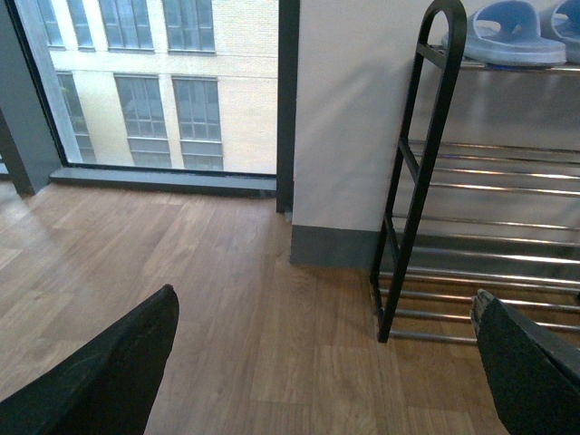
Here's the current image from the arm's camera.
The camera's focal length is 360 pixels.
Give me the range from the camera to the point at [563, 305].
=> 0.764 m
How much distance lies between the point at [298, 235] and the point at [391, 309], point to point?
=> 0.298 m
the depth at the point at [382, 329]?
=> 0.671 m
